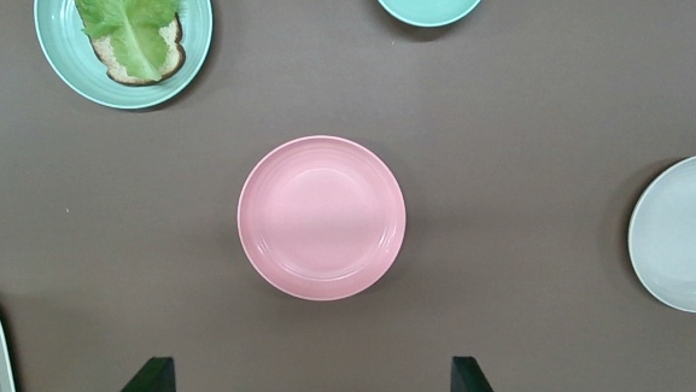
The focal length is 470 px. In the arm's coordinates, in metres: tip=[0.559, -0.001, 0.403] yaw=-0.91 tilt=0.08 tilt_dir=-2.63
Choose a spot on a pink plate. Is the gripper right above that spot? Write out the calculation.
Pink plate: pixel (322, 203)
Spot straight below the gripper: (339, 186)
Error right in the image ≈ -0.021 m
Error up in the image ≈ -0.020 m
Image right, in the arm's axes = (cos(yaw), sin(yaw)) = (cos(-0.91), sin(-0.91)) = (0.614, -0.790)
Image up, in the arm's axes = (-sin(yaw), cos(yaw)) = (0.790, 0.614)
Move = error right × image right + error up × image up = -0.021 × (0.614, -0.790) + (-0.020) × (0.790, 0.614) = (-0.029, 0.004) m
Target = tip + move = (0.559, -0.001) + (-0.029, 0.004) = (0.530, 0.003) m
Distance to move = √((-0.029)² + 0.004²) = 0.029 m
Lined up (within 0.02 m)? 0.029 ≥ 0.02, so no
